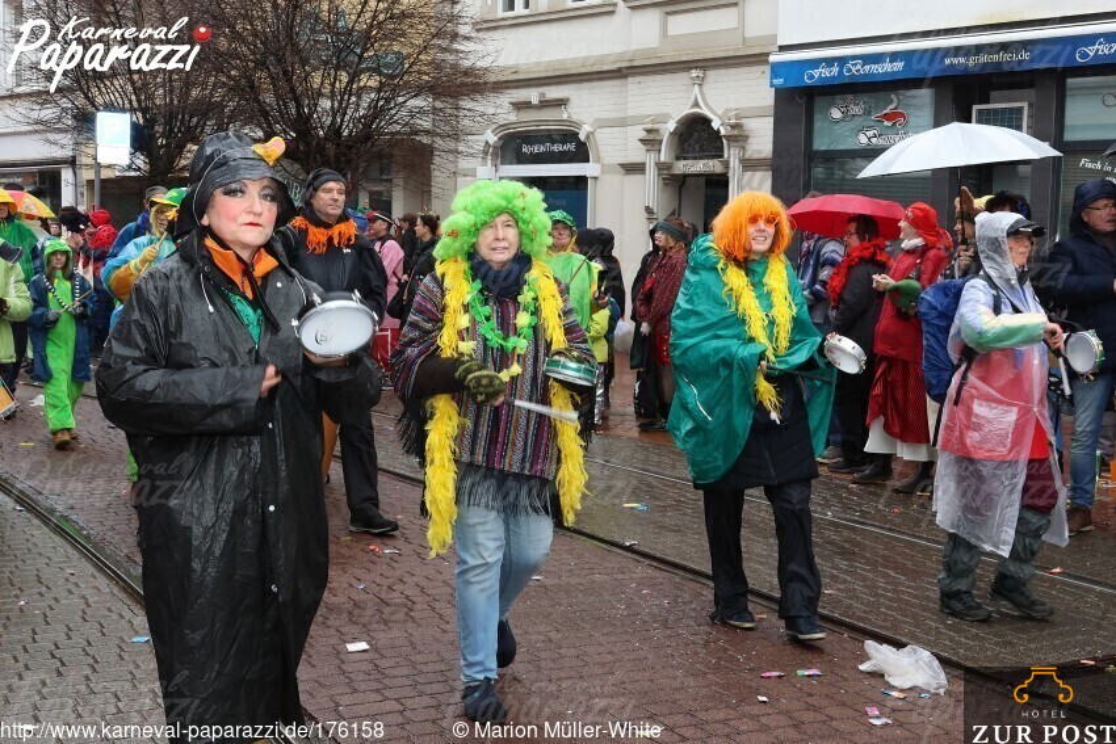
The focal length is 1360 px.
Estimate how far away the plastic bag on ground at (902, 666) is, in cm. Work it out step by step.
Edge pixels: (858, 666), (946, 677)
Actual span: about 35.7 cm
Apparent span = sqrt((946 - 858)^2 + (677 - 666)^2) = 89 px
Distance = focal length * actual span / apparent span = 1360 * 35.7 / 89 = 545.5 cm
